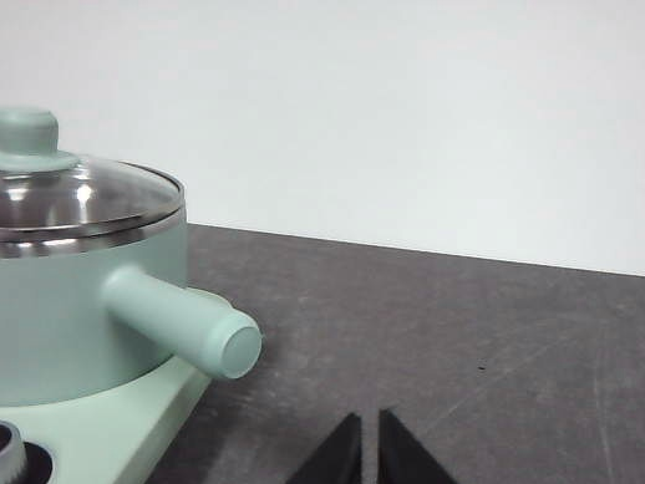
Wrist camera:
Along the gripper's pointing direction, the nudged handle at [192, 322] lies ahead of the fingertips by 0.123 m.
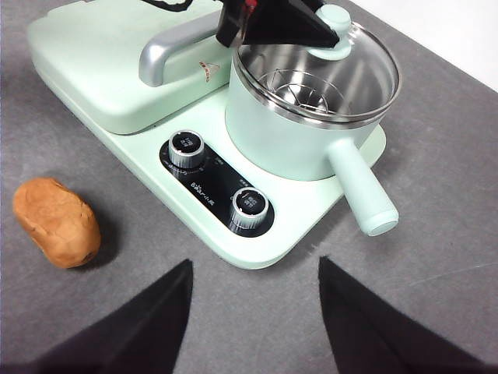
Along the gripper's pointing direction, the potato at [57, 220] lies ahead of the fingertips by 0.165 m.
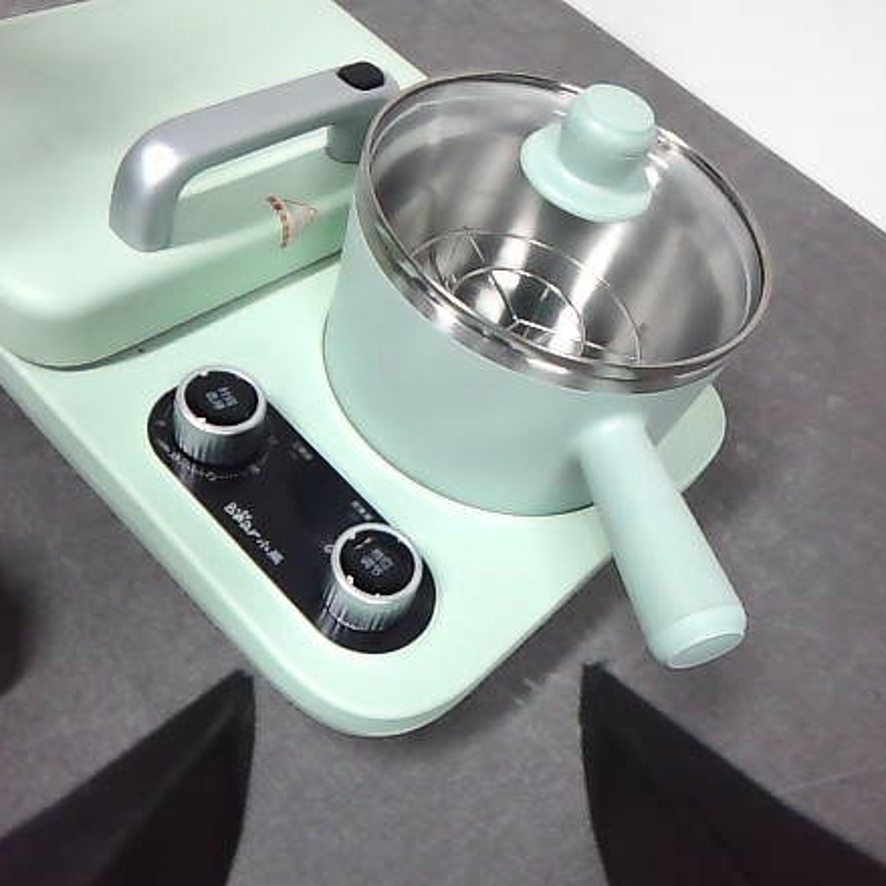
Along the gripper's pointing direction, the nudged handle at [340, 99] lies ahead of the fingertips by 0.297 m.
